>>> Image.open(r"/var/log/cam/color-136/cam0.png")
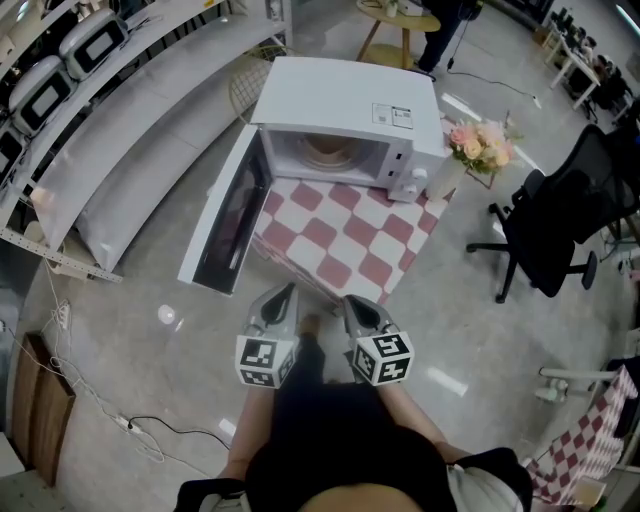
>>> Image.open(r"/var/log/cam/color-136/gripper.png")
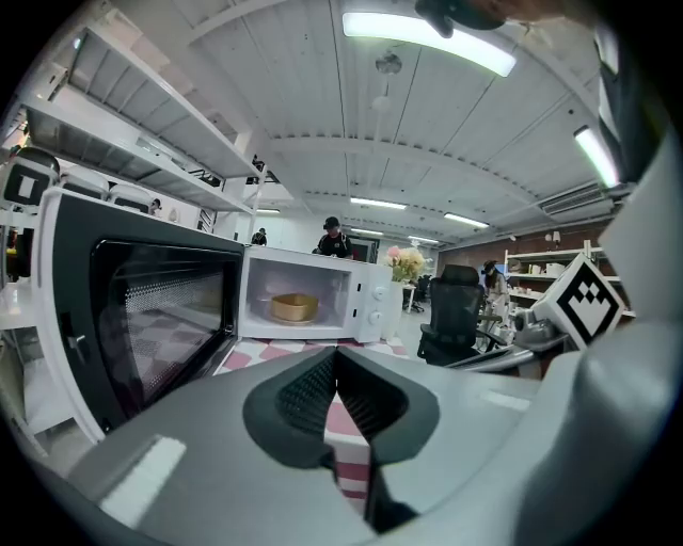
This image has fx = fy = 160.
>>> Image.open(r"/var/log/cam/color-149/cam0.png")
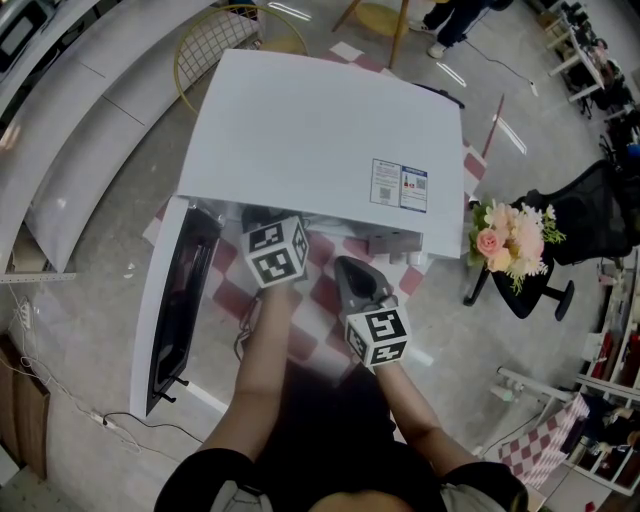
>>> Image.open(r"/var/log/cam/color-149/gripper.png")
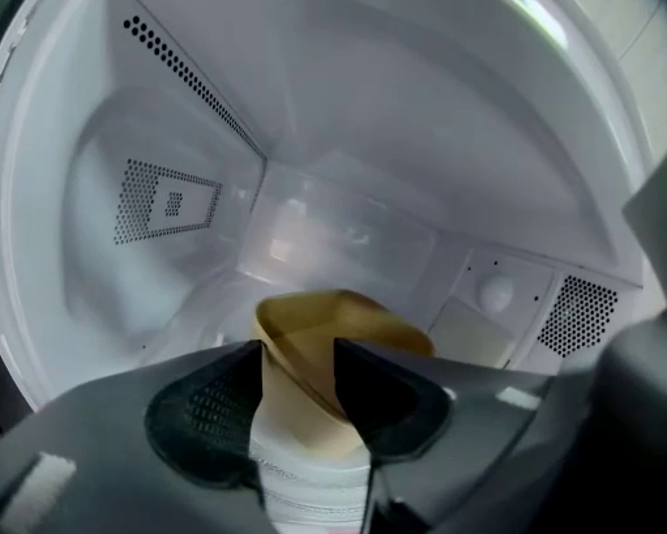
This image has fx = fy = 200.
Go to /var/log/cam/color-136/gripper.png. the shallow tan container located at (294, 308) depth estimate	442 mm
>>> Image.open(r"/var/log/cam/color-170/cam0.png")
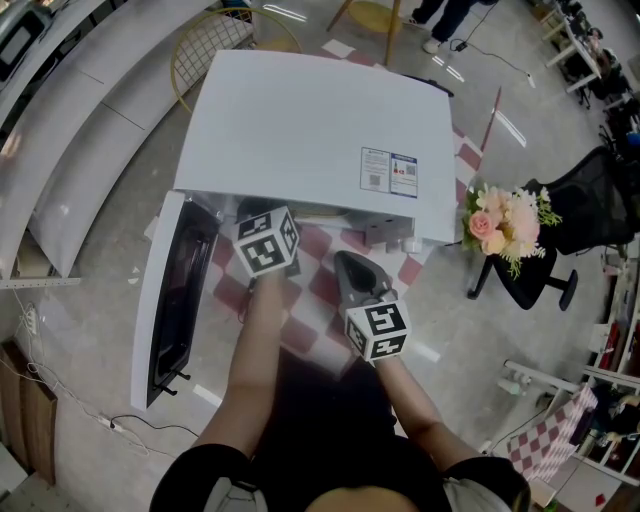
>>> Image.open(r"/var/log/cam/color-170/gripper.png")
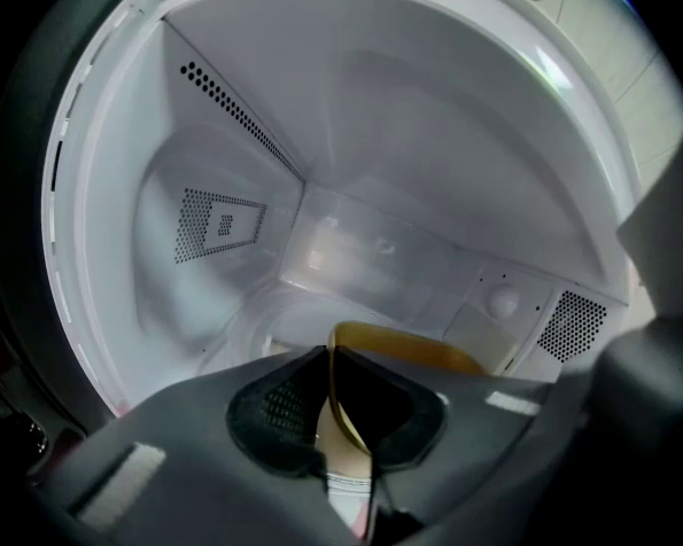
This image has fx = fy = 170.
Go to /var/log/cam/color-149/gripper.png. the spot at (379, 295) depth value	301 mm
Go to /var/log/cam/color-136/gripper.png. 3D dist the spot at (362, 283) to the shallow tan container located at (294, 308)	214 mm
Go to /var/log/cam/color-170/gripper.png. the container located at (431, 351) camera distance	156 mm
